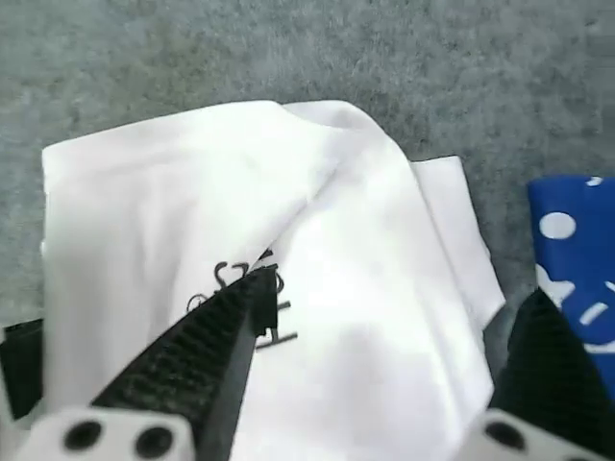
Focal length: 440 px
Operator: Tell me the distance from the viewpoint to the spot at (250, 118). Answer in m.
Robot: 0.18 meters
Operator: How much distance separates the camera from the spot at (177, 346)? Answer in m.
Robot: 0.10 meters
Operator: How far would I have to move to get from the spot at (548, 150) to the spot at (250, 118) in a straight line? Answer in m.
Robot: 0.12 meters
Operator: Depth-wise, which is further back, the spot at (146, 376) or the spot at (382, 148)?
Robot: the spot at (382, 148)
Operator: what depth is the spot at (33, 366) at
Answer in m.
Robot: 0.16 meters
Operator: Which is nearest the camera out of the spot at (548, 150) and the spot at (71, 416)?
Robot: the spot at (71, 416)
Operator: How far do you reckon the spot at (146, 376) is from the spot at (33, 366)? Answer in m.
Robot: 0.10 meters
